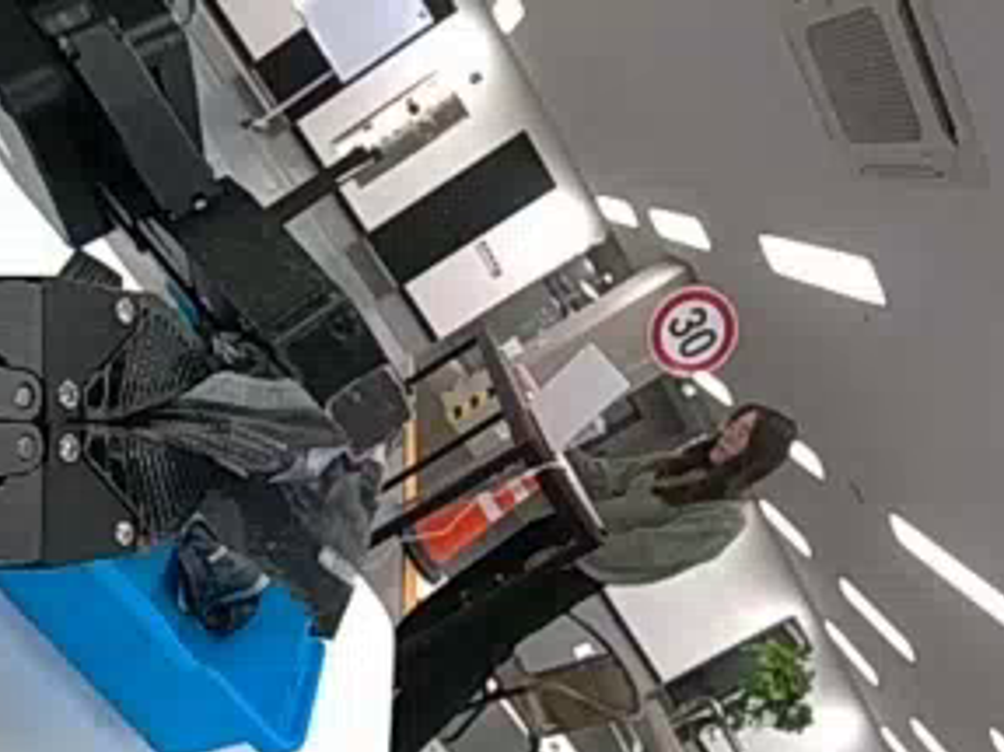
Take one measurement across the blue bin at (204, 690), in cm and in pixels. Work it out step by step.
True size ≈ 18.6 cm
Edge pixels: (12, 600), (313, 703)
Size in pixels = √((313 − 12)² + (703 − 600)²) = 318 px
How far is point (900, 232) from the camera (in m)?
3.374
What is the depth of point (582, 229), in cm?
718.2
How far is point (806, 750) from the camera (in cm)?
726.8
